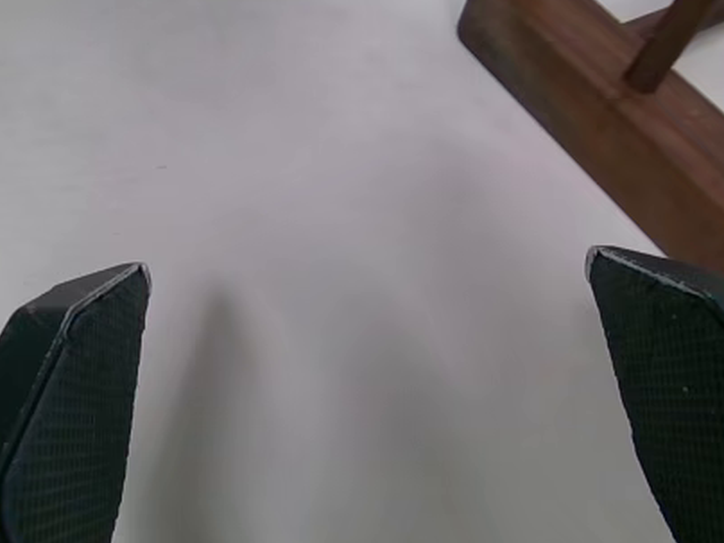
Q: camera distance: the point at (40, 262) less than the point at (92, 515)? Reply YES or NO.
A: NO
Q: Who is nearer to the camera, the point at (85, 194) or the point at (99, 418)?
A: the point at (99, 418)
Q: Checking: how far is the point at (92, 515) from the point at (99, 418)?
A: 10 mm
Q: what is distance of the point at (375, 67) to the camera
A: 173 mm
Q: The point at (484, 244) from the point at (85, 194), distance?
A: 81 mm
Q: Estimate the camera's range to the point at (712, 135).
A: 157 mm
